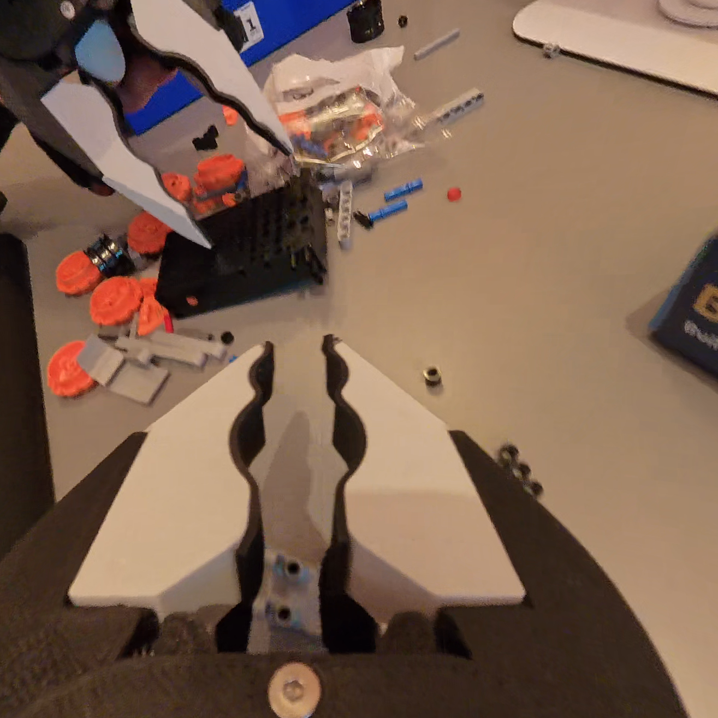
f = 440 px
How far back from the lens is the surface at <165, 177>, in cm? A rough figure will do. Estimated at 35 cm.
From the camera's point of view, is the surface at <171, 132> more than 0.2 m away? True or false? true
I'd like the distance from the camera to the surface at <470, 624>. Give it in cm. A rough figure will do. Approximately 6 cm.
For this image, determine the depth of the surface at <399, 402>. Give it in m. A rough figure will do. I'd estimate 0.11 m.
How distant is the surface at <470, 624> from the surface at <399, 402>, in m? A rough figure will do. That's roughly 0.05 m.
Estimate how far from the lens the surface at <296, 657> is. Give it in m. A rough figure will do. 0.05 m, roughly.
